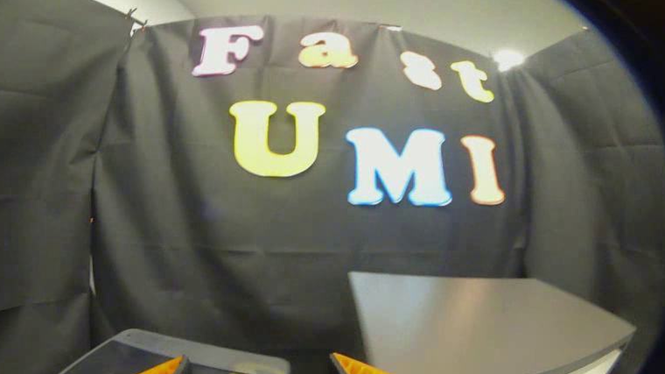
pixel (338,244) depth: 0.854 m
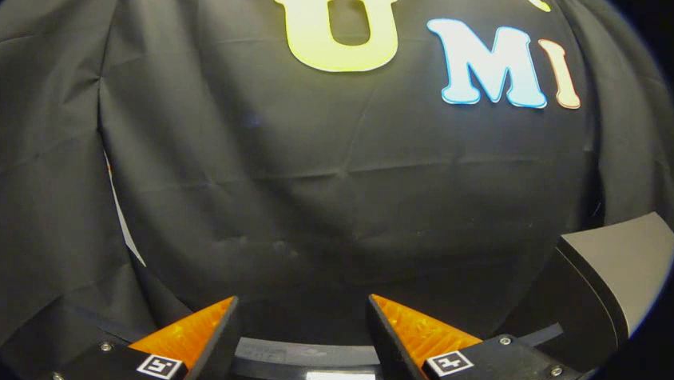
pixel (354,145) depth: 0.573 m
